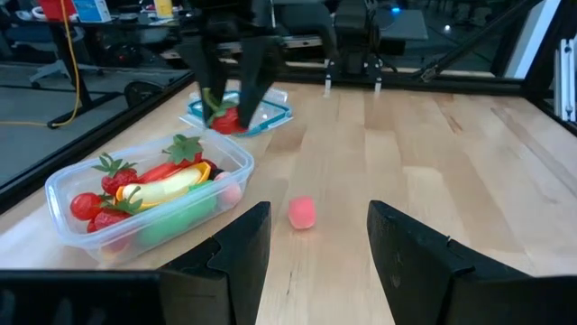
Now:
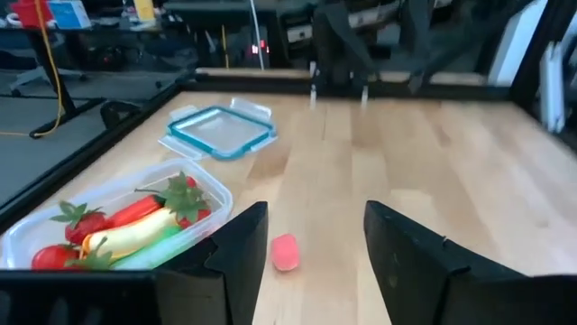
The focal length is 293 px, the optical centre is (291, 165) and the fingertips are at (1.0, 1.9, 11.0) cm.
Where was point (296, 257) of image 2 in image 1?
[313, 217]
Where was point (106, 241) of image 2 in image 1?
[139, 191]
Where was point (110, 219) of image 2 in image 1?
[140, 176]
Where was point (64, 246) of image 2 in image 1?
[98, 195]
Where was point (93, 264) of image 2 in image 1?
[125, 208]
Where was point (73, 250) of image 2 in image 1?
[105, 200]
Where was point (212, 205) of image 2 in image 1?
[233, 167]
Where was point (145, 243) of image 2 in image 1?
[172, 196]
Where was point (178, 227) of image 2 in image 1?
[201, 184]
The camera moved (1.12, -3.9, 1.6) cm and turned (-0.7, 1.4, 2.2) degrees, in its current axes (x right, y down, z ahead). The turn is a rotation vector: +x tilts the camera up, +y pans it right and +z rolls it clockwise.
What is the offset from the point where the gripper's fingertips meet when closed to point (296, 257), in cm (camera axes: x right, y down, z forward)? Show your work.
Match in image 1: (313, 217)
Lens distortion: small
Without the rotation = (313, 217) rotated by (0.7, -1.4, -2.2) degrees = (308, 212)
Disparity in y = 212 − 257 = -45 px
Pixels from centre = 212 − 165 = 47 px
Depth = (focal length × move down − pixels from centre × move ahead) / disparity = (293 × (-3.9) − 47 × 1.6) / (-45) = (-1142.7 − 75.2) / (-45) = -1217.9 / (-45) = 27.1 cm
Right of the camera = (x − centre x) × depth / focal length = (296 − 291) × 27.1 / 293 = 0.5 cm
Down from the camera = (y − centre y) × depth / focal length = (257 − 165) × 27.1 / 293 = 8.5 cm
Offset = (right, down, depth) − fingertips = (0.5, 8.5, 27.1) − (1.0, 1.9, 11.0) = (-0.5, 6.6, 16.1) cm
If I closed now, would that point be between the fingertips? no
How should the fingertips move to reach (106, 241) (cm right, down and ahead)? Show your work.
Match in image 1: (139, 191)
Lens distortion: small
Without the rotation = (139, 191) rotated by (0.7, -1.4, -2.2) degrees = (131, 194)
Disparity in y = 194 − 241 = -47 px
Pixels from centre = 194 − 165 = 29 px
Depth = (focal length × move down − pixels from centre × move ahead) / disparity = (293 × (-3.9) − 29 × 1.6) / (-47) = (-1142.7 − 46.4) / (-47) = -1189.1 / (-47) = 25.3 cm
Right of the camera = (x − centre x) × depth / focal length = (106 − 291) × 25.3 / 293 = -16.0 cm
Down from the camera = (y − centre y) × depth / focal length = (241 − 165) × 25.3 / 293 = 6.6 cm
Offset = (right, down, depth) − fingertips = (-16.0, 6.6, 25.3) − (1.0, 1.9, 11.0) = (-17.0, 4.7, 14.3) cm
If I closed now, would that point be between the fingertips? no
